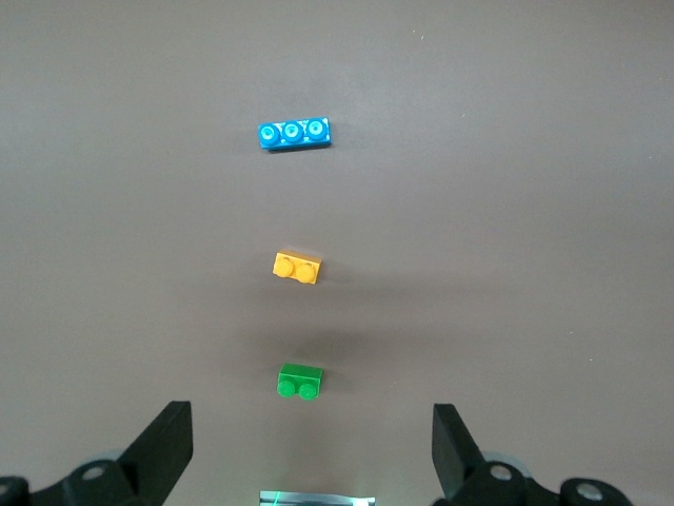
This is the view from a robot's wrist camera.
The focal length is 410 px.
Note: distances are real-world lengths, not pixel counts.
- Euclidean distance the spot at pixel 117,433 to the spot at pixel 567,74: 35 inches
- distance from camera to the spot at pixel 117,433: 27 inches
- the spot at pixel 141,283 depth value: 25 inches
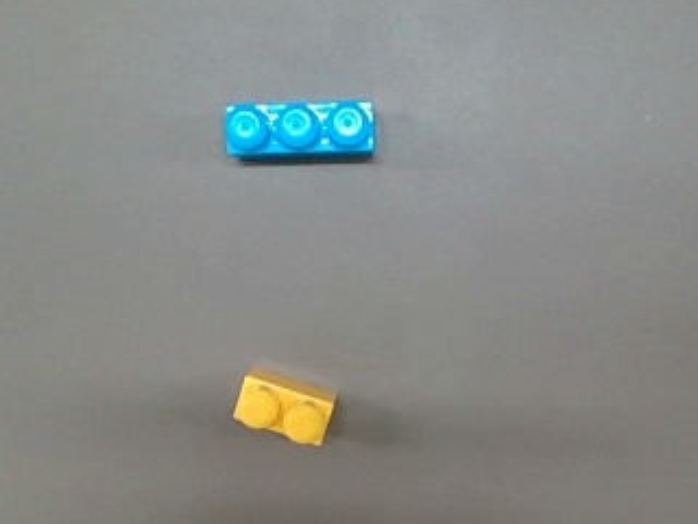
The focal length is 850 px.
- Euclidean distance the spot at pixel 51,3 to the spot at pixel 642,468: 20 inches
- distance from camera to the spot at pixel 101,73: 23 inches
- the spot at pixel 51,3 depth value: 23 inches
